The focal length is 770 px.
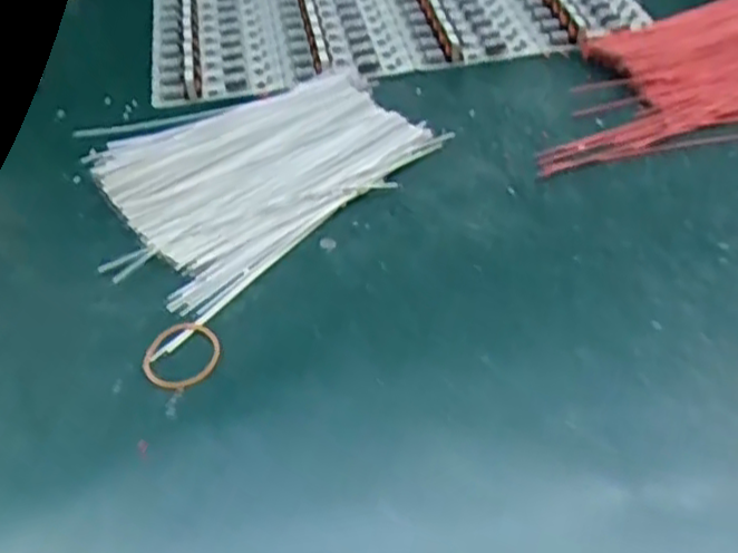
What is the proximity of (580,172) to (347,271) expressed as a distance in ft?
0.42

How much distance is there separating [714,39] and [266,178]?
9.95 inches

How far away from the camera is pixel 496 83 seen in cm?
43.9

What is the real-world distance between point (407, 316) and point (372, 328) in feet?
0.05

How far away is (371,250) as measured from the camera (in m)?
0.35

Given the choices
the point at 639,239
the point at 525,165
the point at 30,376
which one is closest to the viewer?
the point at 30,376

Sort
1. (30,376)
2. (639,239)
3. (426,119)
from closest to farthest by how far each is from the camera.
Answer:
(30,376)
(639,239)
(426,119)

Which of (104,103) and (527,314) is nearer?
(527,314)

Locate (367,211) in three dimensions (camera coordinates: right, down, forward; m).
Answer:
(-0.001, -0.031, 0.367)

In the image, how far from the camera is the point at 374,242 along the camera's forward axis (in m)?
0.35

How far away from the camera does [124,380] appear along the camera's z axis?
300mm

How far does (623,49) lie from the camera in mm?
426

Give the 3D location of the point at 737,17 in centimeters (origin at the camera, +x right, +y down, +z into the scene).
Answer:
(19.9, -14.0, 41.7)

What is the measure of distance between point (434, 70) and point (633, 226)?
0.16 meters

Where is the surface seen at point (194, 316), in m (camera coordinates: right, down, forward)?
(-0.073, 0.017, 0.324)

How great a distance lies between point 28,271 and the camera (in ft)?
1.14

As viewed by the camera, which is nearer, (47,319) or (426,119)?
(47,319)

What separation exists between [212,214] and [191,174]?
0.03m

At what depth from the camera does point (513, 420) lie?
11.40 inches

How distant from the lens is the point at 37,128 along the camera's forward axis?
0.43m

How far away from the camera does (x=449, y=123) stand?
417 millimetres

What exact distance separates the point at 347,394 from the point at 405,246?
0.269 feet
